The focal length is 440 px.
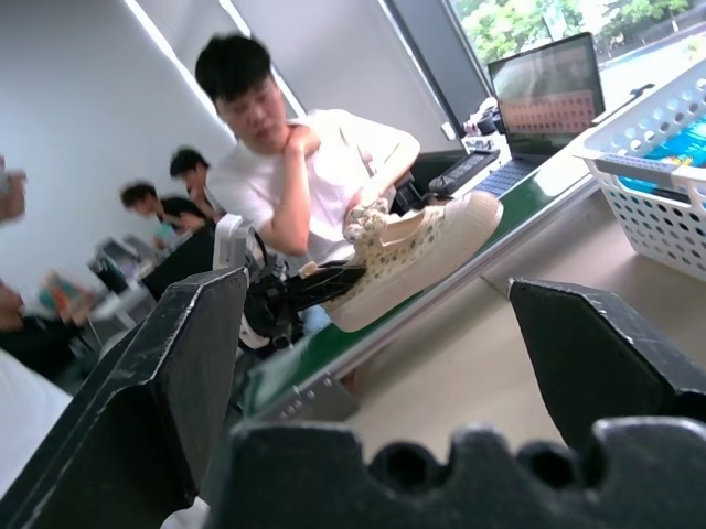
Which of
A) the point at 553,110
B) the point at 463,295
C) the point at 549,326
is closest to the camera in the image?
the point at 549,326

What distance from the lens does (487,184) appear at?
107.3 cm

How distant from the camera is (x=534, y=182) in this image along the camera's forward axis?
0.471m

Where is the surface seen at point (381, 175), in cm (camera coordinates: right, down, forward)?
(8.3, -22.8, 116.4)

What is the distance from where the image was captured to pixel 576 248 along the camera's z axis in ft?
1.615

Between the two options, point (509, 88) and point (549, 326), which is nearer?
point (549, 326)

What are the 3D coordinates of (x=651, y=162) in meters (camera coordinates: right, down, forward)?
(0.219, -0.072, 0.316)

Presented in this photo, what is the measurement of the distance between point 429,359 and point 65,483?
0.454m

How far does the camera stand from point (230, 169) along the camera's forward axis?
3.378 ft

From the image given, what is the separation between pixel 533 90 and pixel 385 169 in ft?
1.311

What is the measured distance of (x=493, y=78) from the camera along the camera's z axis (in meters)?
1.053

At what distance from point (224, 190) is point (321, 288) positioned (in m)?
0.656

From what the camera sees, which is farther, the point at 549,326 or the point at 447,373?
the point at 447,373

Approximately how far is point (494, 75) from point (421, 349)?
2.655 ft

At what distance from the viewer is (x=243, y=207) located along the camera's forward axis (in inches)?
39.65

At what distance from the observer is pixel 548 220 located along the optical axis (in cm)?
44.6

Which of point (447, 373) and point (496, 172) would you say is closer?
point (447, 373)

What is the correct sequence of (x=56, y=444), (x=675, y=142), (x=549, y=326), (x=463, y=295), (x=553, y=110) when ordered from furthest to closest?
1. (x=553, y=110)
2. (x=463, y=295)
3. (x=675, y=142)
4. (x=549, y=326)
5. (x=56, y=444)

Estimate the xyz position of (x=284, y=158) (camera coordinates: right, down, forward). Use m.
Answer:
(-0.153, -0.241, 1.020)

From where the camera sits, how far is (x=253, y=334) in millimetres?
435

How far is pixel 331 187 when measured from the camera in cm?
111.1

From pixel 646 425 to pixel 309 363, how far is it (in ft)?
1.610

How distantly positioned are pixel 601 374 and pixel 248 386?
0.573 metres
